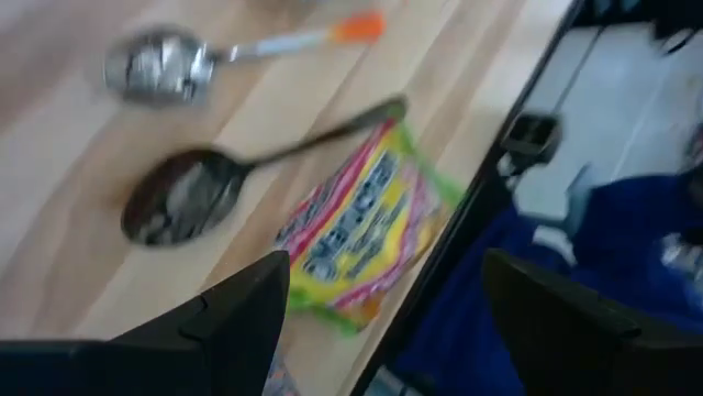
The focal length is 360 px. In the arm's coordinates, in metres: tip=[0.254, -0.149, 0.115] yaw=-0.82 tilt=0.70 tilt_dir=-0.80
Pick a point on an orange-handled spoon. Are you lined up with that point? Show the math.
Orange-handled spoon: at (165, 67)
Where the gripper would land if lowered straight down: (236, 183)
Offset right in the image ≈ -0.029 m
Offset up in the image ≈ 0.058 m
Image right, in the arm's axes = (cos(yaw), sin(yaw)) = (cos(-0.82), sin(-0.82)) = (0.682, -0.731)
Image up, in the arm's axes = (-sin(yaw), cos(yaw)) = (0.731, 0.682)
Move = offset right · image right + offset up · image up = -0.029 · (0.682, -0.731) + 0.058 · (0.731, 0.682) = (0.023, 0.061) m
Target = tip + move = (0.254, -0.149) + (0.023, 0.061) = (0.277, -0.088) m
Distance to move = √(0.023² + 0.061²) = 0.065 m
Lined up (within 0.02 m)? 0.065 ≥ 0.02, so no
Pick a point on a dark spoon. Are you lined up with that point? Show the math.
Dark spoon: at (188, 198)
Where the gripper would land if lowered straight down: (236, 183)
Offset right in the image ≈ -0.028 m
Offset up in the image ≈ 0.000 m
Image right, in the arm's axes = (cos(yaw), sin(yaw)) = (cos(-0.82), sin(-0.82)) = (0.682, -0.731)
Image up, in the arm's axes = (-sin(yaw), cos(yaw)) = (0.731, 0.682)
Move = offset right · image right + offset up · image up = -0.028 · (0.682, -0.731) + 0.000 · (0.731, 0.682) = (-0.019, 0.020) m
Target = tip + move = (0.254, -0.149) + (-0.019, 0.020) = (0.235, -0.129) m
Distance to move = √((-0.019)² + 0.020²) = 0.028 m
Lined up (within 0.02 m)? 0.028 ≥ 0.02, so no
